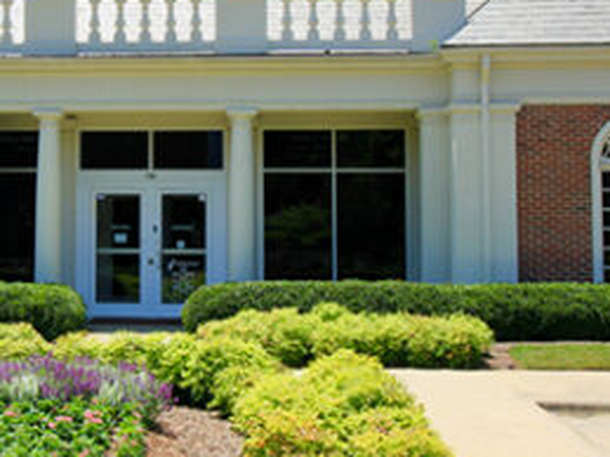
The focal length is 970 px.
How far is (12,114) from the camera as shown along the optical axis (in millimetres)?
17355

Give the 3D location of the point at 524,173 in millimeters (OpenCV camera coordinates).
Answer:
(3496, -914, 16239)

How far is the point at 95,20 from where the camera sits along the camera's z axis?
16.4 m

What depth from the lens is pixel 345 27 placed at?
16.8 metres

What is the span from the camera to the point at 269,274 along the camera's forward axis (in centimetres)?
1802

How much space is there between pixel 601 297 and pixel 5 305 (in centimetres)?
891

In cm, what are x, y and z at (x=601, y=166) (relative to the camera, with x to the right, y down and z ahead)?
(474, -103, 1638)

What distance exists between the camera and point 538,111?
16.3 metres

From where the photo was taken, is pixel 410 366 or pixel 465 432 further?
pixel 410 366

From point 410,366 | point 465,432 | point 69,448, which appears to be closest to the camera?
point 69,448

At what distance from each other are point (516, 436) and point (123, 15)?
10.7m

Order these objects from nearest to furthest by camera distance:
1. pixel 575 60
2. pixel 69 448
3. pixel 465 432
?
pixel 69 448, pixel 465 432, pixel 575 60

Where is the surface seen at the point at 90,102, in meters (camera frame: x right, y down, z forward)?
(-3.70, -2.18, 16.36)

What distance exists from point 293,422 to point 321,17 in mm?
11885

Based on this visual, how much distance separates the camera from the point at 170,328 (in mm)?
16743

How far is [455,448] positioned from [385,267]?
9982mm

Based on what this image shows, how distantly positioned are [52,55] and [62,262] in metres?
3.90

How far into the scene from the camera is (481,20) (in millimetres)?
16586

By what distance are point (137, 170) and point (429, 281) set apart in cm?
565

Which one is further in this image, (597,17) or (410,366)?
(597,17)

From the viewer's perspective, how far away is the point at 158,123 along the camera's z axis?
18.0 m

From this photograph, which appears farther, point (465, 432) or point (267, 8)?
point (267, 8)

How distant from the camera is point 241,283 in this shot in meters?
15.4
